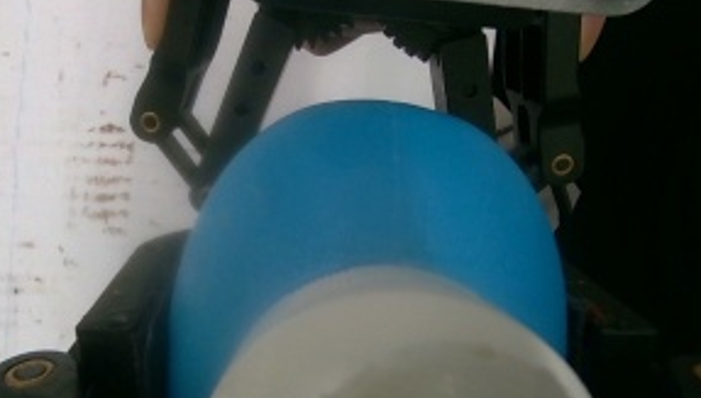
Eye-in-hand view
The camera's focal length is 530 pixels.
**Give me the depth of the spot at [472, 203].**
7.3 cm.

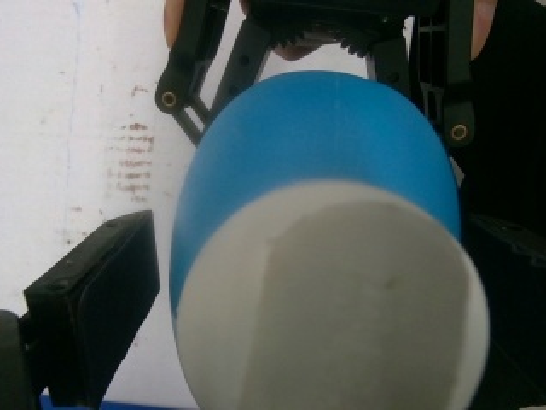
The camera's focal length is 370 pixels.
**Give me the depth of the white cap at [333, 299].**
6.1 cm.

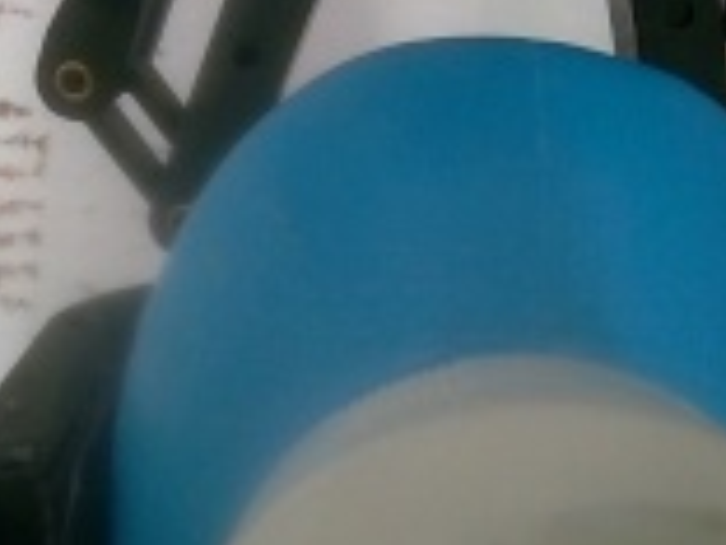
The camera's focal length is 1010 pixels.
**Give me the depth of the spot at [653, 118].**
7.6 cm.

